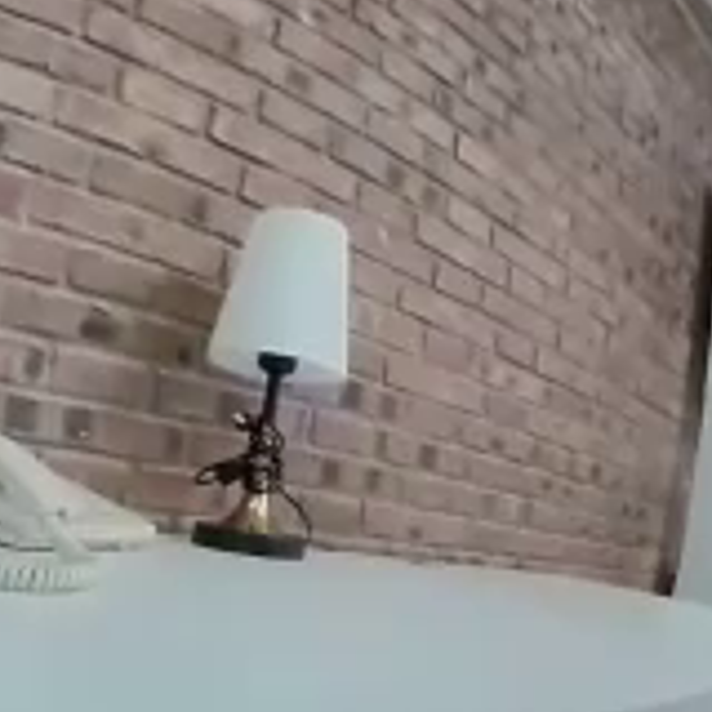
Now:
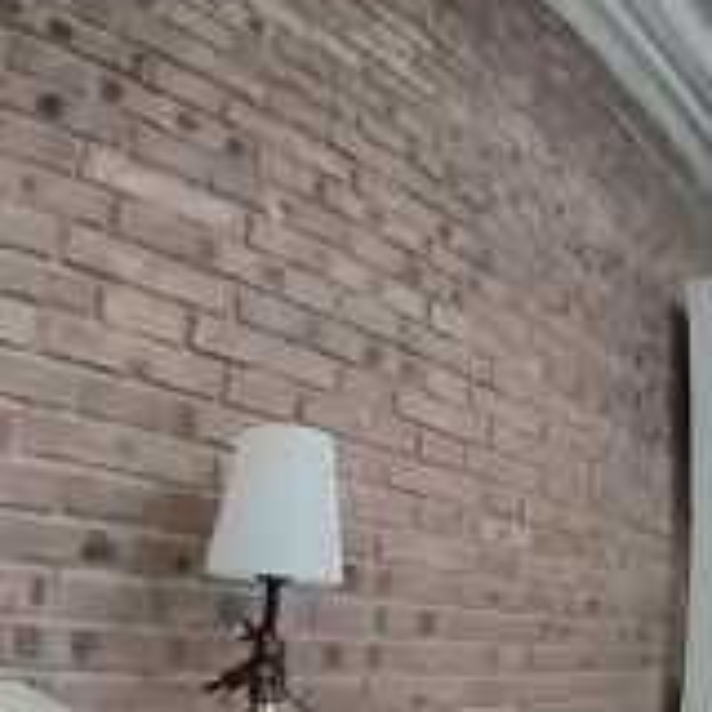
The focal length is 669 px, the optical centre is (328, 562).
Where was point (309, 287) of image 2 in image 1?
[335, 97]
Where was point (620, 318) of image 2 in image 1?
[652, 190]
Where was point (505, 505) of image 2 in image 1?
[517, 352]
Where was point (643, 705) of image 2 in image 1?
[636, 579]
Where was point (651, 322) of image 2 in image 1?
[683, 201]
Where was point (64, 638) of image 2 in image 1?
[58, 414]
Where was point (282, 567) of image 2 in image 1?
[287, 346]
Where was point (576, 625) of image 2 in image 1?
[577, 489]
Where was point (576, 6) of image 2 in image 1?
out of view
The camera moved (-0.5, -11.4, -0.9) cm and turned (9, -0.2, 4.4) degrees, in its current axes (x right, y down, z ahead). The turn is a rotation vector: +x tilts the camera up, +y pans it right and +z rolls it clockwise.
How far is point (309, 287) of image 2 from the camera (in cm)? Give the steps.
Same point in image 1: (335, 97)
Lens distortion: too large to triangulate
Estimated depth ≈ 93.2 cm
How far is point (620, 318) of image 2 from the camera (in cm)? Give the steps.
Same point in image 1: (652, 190)
Lens distortion: too large to triangulate
Estimated depth ≈ 152.0 cm
